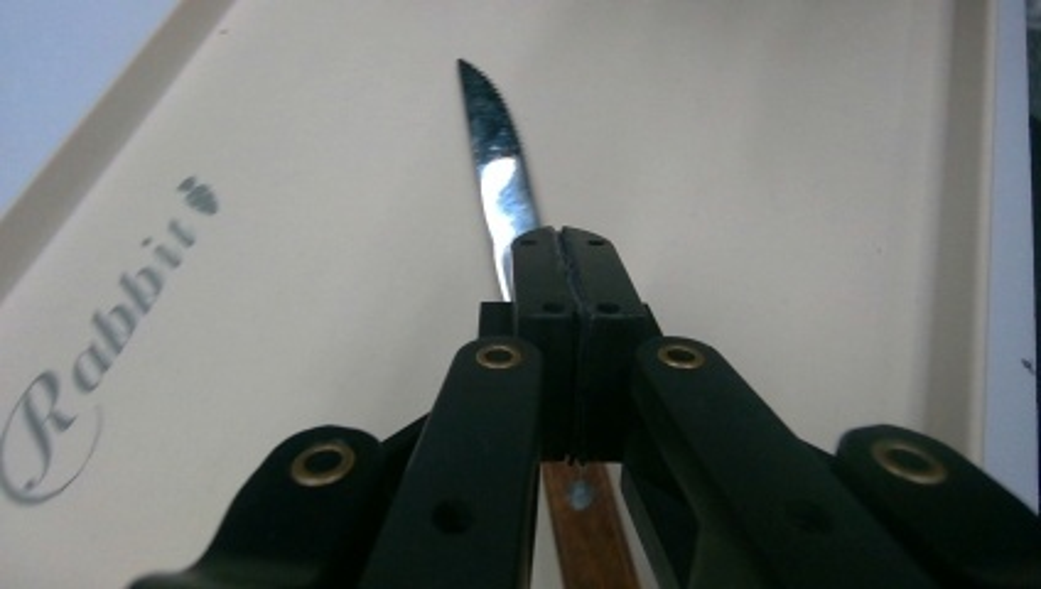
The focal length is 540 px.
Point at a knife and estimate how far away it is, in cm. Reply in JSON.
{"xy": [595, 555], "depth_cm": 9.9}
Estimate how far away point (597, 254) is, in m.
0.101
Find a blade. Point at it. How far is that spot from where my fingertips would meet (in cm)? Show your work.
Where the fingertips would meet: pixel (567, 303), depth ~ 11.2 cm
Blade: pixel (511, 217), depth ~ 15.5 cm
Ahead = object depth - fingertip depth = 15.5 - 11.2 = 4.3 cm
Right of the fingertips ~ -1.2 cm
Down from the fingertips ~ -2.4 cm
Total distance = sqrt(ahead**2 + right**2 + down**2) = sqrt(4.3**2 + (-1.2)**2 + (-2.4)**2) = 5.1 cm
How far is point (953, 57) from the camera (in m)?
0.160
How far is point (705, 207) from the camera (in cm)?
14.9
